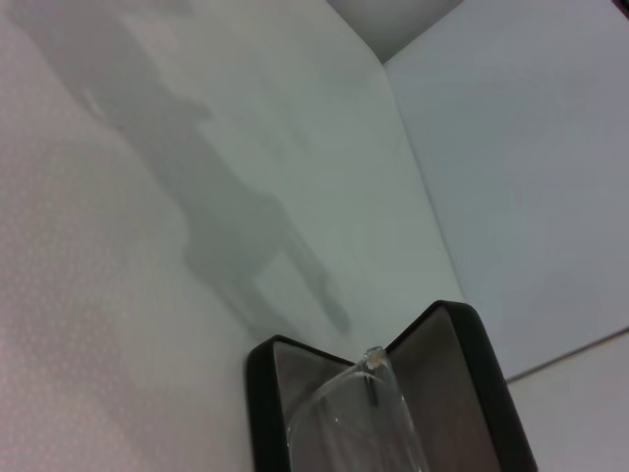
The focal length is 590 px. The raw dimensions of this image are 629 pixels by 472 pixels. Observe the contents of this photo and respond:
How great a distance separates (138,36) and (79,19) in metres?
0.04

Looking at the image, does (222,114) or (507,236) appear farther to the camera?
(507,236)

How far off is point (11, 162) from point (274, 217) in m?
0.15

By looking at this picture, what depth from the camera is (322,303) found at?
1.073 ft

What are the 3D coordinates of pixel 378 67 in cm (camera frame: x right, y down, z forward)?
(6.4, -18.8, 65.9)

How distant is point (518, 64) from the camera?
556 mm

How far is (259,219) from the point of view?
316 millimetres

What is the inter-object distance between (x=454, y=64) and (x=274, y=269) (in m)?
0.39

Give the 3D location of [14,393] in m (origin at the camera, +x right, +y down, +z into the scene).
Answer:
(-0.086, 0.044, 0.168)

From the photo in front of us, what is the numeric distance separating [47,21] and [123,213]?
97mm

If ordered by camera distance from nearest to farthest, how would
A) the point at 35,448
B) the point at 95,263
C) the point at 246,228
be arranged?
the point at 35,448 < the point at 95,263 < the point at 246,228

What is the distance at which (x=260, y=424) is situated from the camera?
23.4cm

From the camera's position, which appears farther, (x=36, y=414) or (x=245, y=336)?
(x=245, y=336)

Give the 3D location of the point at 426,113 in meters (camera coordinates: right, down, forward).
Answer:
(0.107, -0.127, 0.608)

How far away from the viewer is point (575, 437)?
41.5 centimetres

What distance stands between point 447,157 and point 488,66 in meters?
0.10

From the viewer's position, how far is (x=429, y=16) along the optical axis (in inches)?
26.13

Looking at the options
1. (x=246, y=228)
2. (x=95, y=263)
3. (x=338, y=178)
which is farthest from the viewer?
(x=338, y=178)

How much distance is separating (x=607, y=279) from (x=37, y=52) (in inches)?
15.36

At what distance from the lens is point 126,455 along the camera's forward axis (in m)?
0.19

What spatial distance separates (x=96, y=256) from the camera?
0.22 metres

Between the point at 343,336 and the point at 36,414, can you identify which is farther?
the point at 343,336

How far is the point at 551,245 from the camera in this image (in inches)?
18.62
